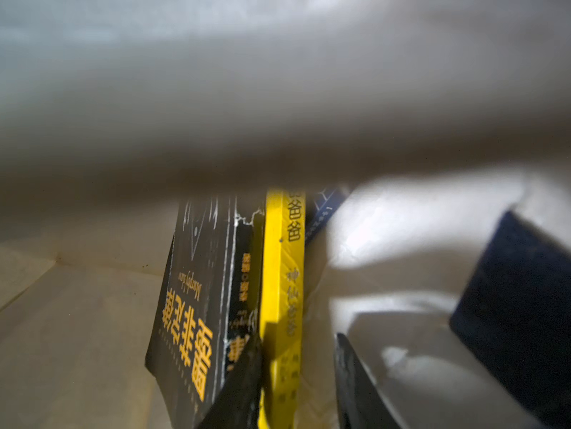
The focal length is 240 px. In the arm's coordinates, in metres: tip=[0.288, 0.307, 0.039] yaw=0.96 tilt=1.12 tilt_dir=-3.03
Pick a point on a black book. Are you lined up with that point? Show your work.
Black book: pixel (193, 297)
Spot straight below the gripper: (292, 346)
Offset right in the image ≈ -0.064 m
Offset up in the image ≈ 0.015 m
Image right, in the arm's axes = (cos(yaw), sin(yaw)) = (cos(0.96), sin(0.96)) = (0.574, 0.819)
Image up, in the arm's axes = (-sin(yaw), cos(yaw)) = (-0.819, 0.574)
Move = offset right × image right + offset up × image up = -0.064 × (0.574, 0.819) + 0.015 × (-0.819, 0.574) = (-0.049, -0.044) m
Target = tip + move = (0.288, 0.307) + (-0.049, -0.044) = (0.239, 0.263) m
Length of the move = √((-0.049)² + (-0.044)²) = 0.066 m
Lined up (within 0.02 m)? 0.066 ≥ 0.02, so no
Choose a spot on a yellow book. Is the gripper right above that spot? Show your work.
Yellow book: pixel (282, 282)
Spot straight below the gripper: (292, 346)
Offset right in the image ≈ 0.001 m
Offset up in the image ≈ 0.023 m
Image right, in the arm's axes = (cos(yaw), sin(yaw)) = (cos(0.96), sin(0.96)) = (0.574, 0.819)
Image up, in the arm's axes = (-sin(yaw), cos(yaw)) = (-0.819, 0.574)
Move = offset right × image right + offset up × image up = 0.001 × (0.574, 0.819) + 0.023 × (-0.819, 0.574) = (-0.018, 0.014) m
Target = tip + move = (0.288, 0.307) + (-0.018, 0.014) = (0.270, 0.321) m
Length of the move = √((-0.018)² + 0.014²) = 0.023 m
Lined up (within 0.02 m)? 0.023 ≥ 0.02, so no
